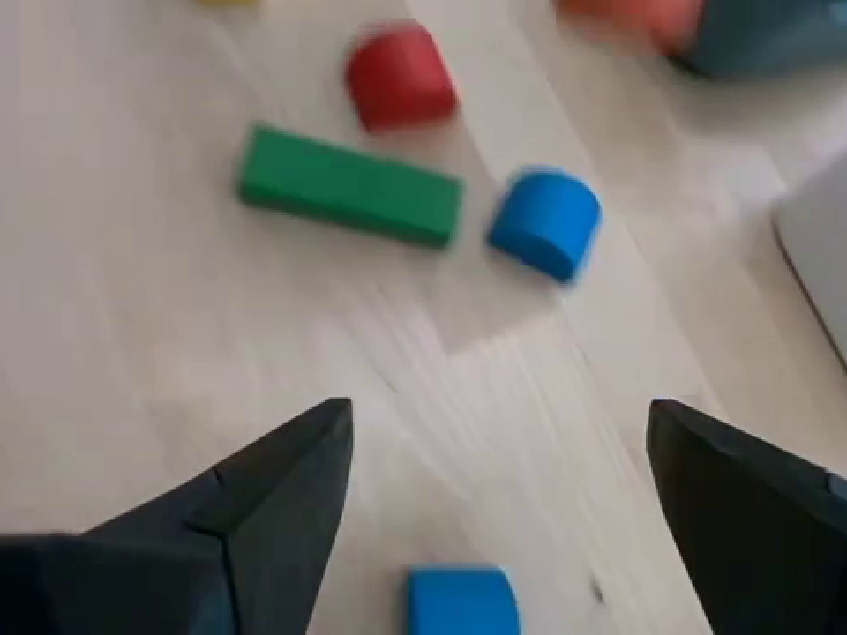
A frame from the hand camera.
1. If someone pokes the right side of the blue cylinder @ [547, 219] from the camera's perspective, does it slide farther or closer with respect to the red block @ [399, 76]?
closer
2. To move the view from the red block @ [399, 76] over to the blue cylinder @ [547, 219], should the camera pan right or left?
right
